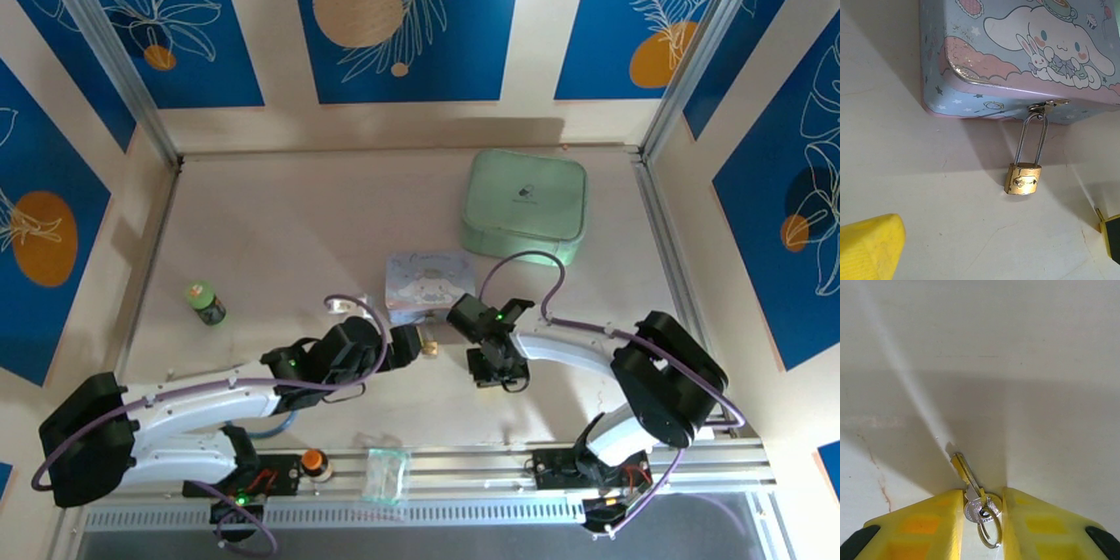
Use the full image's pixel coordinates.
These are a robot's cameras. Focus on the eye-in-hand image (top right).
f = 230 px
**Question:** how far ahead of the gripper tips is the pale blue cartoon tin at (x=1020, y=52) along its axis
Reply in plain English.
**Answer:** Measured along the approach axis, the fingertips are short of the pale blue cartoon tin at (x=1020, y=52) by 89 mm.

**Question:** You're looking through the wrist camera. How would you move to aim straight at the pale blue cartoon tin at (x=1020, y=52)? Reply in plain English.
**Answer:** To line the gripper up with the pale blue cartoon tin at (x=1020, y=52), it should move 2 mm right and 58 mm up.

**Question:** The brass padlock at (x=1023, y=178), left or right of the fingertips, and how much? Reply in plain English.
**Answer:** With respect to the gripper tips, the lateral displacement of the brass padlock at (x=1023, y=178) is 5 mm right.

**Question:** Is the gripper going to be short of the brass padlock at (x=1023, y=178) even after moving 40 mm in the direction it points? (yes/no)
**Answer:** yes

